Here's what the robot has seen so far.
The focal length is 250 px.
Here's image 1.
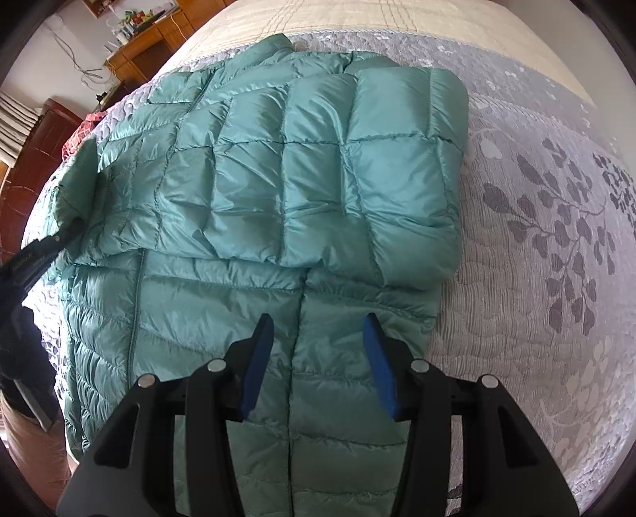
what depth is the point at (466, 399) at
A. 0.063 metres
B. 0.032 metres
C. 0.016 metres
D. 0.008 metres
A
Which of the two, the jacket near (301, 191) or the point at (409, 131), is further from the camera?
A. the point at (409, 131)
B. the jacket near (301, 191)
B
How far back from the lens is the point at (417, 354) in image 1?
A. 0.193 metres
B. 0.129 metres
B
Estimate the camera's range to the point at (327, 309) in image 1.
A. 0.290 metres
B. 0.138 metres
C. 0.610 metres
B
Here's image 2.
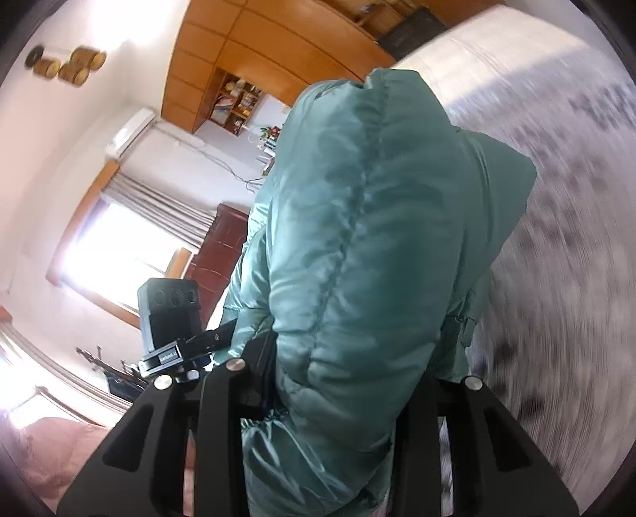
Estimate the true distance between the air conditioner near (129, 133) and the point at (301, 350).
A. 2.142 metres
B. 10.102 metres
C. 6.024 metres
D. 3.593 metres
D
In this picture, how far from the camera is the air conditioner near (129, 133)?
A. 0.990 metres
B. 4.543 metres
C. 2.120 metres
C
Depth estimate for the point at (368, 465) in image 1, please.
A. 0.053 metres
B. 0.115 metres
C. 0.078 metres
B
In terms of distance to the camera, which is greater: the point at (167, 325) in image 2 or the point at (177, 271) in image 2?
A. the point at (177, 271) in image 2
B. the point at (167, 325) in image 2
A
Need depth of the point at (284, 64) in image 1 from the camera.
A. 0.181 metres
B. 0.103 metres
A
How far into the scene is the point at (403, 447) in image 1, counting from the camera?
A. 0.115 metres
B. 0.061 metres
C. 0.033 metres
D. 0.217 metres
A
